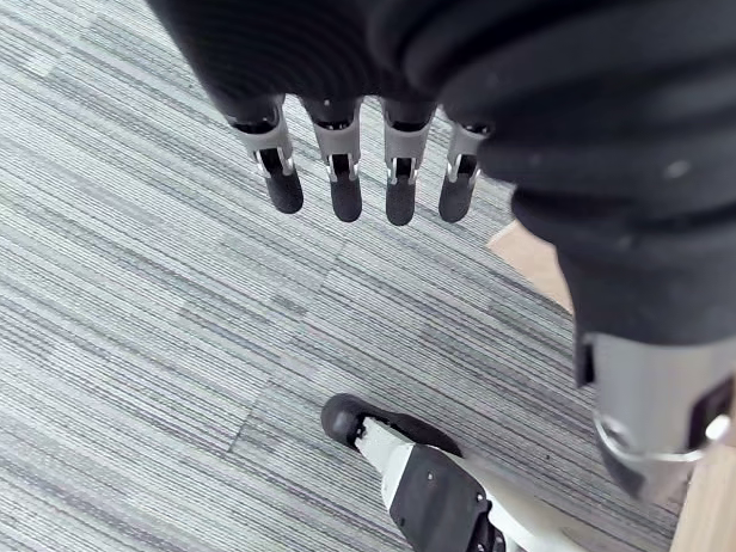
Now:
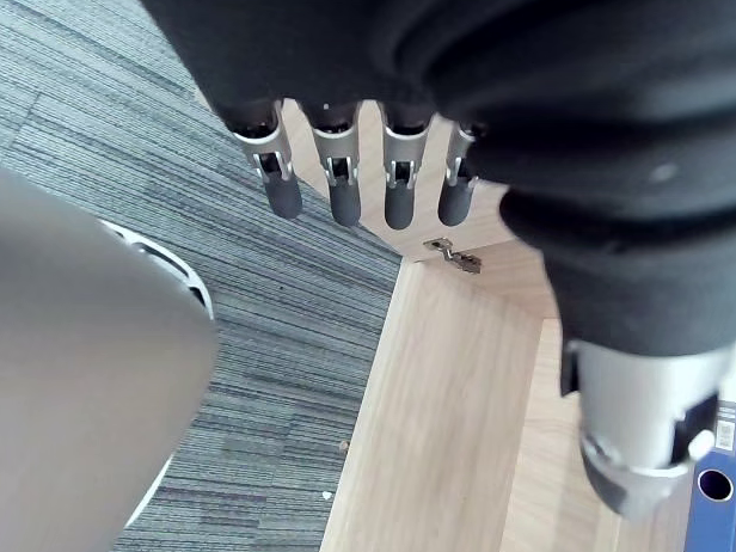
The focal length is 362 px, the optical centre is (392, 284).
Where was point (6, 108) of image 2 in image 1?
[319, 254]
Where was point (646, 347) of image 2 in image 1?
on the gripper
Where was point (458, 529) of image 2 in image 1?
out of view
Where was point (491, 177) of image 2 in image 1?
on the gripper
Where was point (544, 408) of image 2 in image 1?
out of view
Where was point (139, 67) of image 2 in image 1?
[428, 210]
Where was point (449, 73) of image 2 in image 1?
on the gripper
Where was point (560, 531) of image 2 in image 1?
out of view
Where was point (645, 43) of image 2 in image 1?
on the gripper
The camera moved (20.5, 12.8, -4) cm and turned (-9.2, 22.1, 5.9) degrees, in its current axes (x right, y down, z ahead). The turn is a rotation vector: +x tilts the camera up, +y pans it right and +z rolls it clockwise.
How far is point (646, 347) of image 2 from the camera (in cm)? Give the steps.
Same point in image 1: it moves with the camera, so can't triangulate
Depth ≈ 5.2 cm
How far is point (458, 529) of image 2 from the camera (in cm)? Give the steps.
Same point in image 1: out of view, so can't triangulate
Depth ≈ 66.6 cm
